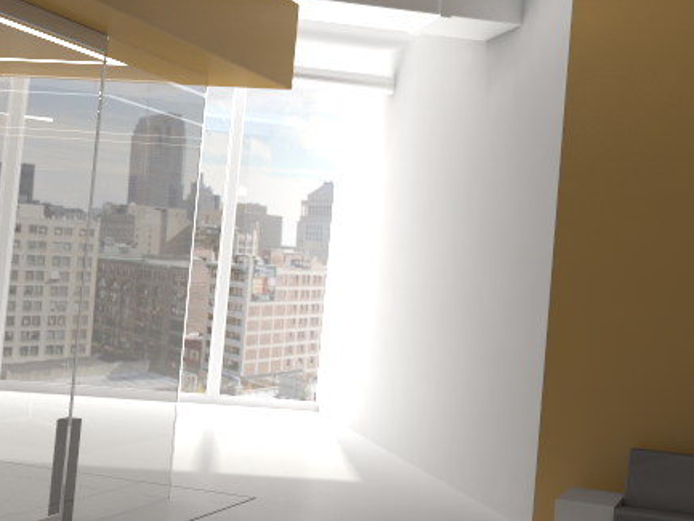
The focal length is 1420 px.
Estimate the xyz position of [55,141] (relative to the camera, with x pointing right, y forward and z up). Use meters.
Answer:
(-1.83, 8.87, 0.75)

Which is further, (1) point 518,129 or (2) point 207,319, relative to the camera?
(2) point 207,319

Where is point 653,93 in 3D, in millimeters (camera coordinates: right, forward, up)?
(2341, 10873, 1278)

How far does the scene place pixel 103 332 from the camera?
9.71 meters

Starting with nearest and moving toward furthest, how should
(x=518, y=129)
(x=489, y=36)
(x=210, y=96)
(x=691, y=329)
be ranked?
(x=691, y=329) < (x=518, y=129) < (x=489, y=36) < (x=210, y=96)

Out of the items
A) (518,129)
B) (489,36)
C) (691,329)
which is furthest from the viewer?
(489,36)

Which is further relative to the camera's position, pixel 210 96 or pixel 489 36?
pixel 210 96

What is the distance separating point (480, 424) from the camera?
40.8 ft

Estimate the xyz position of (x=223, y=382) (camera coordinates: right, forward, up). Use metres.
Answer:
(-1.61, 18.63, -1.58)

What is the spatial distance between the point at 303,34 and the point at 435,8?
13.8ft

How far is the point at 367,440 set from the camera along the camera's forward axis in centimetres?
1614

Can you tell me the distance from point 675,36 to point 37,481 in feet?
18.8

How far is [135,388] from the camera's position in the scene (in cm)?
1028

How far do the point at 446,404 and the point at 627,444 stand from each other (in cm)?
283

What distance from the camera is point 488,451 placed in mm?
12156

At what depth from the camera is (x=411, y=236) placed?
49.6 feet

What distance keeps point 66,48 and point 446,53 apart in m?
6.21

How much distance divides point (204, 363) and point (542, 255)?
8.16m

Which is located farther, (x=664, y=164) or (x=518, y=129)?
(x=518, y=129)

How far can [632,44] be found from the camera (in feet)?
35.9

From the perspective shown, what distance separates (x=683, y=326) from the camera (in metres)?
10.8

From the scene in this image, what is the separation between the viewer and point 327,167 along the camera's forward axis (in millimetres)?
18910

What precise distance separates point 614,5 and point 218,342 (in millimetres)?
8993
